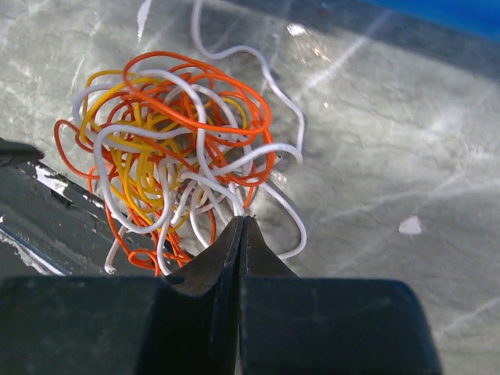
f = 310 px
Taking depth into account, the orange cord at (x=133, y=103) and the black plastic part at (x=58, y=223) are 0.122 meters apart.
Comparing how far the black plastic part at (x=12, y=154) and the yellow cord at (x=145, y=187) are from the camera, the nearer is the black plastic part.
